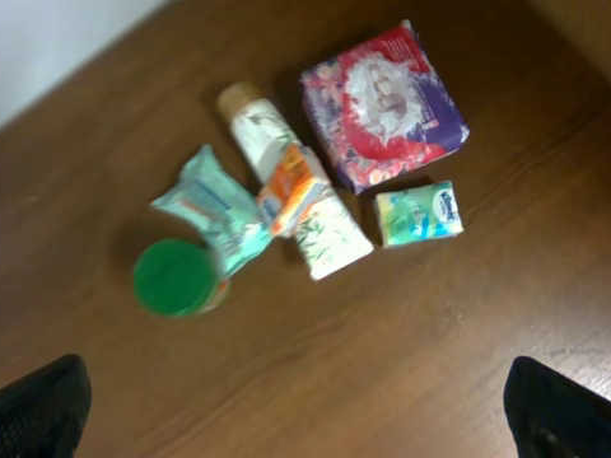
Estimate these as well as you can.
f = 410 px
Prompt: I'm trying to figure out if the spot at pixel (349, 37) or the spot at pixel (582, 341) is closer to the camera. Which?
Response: the spot at pixel (582, 341)

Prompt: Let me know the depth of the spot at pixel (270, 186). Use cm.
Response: ~40.2 cm

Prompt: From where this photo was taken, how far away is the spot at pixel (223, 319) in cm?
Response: ~42.8 cm

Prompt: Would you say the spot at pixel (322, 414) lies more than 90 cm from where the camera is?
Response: nope

